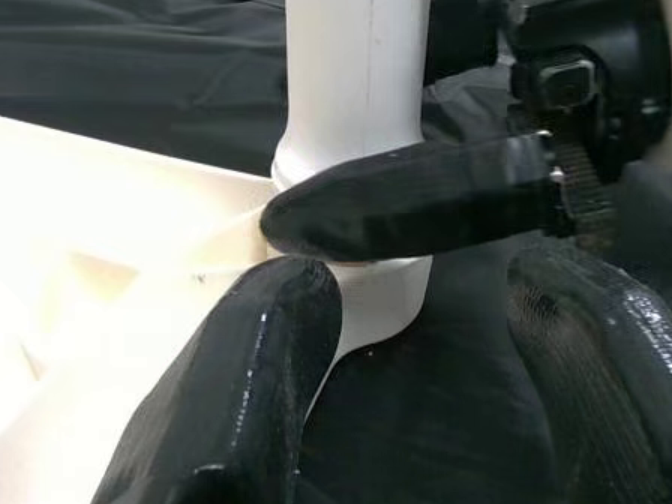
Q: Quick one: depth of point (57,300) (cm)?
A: 21.8 centimetres from the camera.
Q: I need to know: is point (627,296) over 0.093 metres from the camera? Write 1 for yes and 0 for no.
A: 0
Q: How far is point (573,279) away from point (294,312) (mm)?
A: Close to 37 millimetres.
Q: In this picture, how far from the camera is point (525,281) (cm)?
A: I'd estimate 9.4 centimetres.
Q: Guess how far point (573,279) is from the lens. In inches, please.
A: The depth is 3.1 inches.
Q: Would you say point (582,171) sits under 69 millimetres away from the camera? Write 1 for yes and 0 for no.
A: 0
